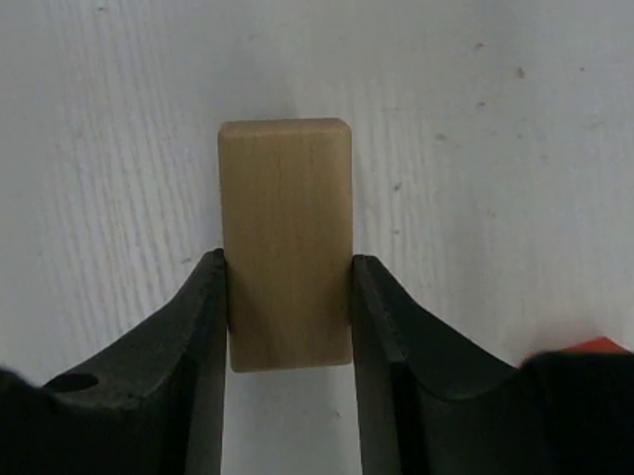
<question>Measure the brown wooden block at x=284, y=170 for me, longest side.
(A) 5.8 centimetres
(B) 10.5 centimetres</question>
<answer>A</answer>
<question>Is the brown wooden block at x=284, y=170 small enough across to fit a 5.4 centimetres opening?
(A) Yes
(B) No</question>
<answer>A</answer>
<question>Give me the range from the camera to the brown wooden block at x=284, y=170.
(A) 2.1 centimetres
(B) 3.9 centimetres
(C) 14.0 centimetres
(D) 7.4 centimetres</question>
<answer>C</answer>
